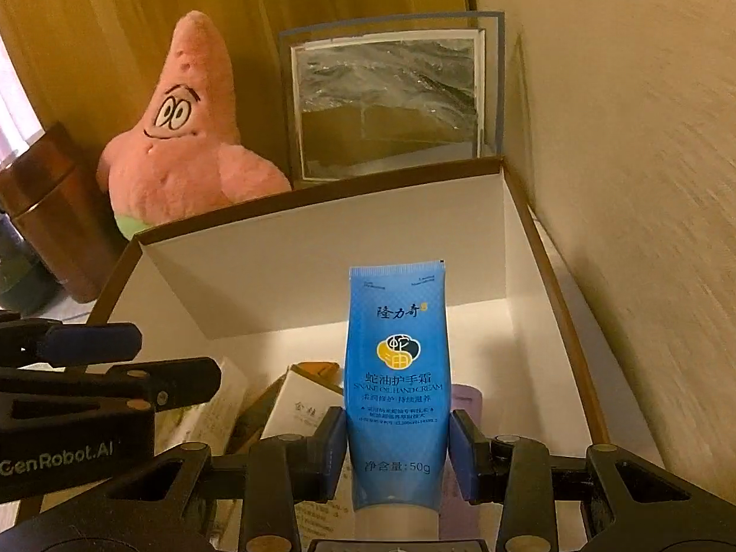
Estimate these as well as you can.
Can I get the width of the blue plastic hand-cream tube at pixel column 397, row 377?
3.7 centimetres.

